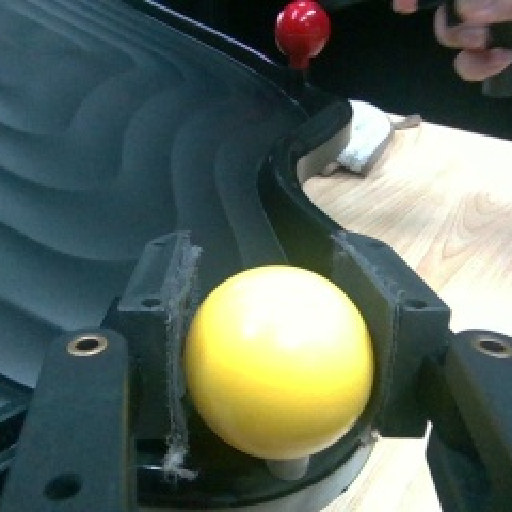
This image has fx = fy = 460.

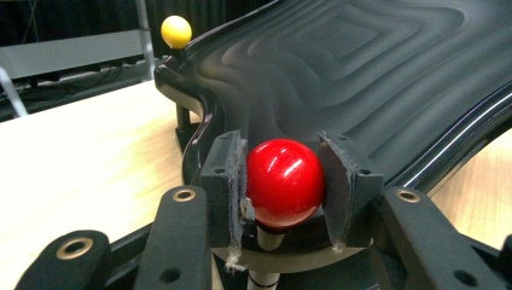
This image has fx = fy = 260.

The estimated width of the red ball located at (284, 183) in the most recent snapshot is 2.7 cm.
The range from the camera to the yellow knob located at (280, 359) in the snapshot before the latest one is 7.4 cm.
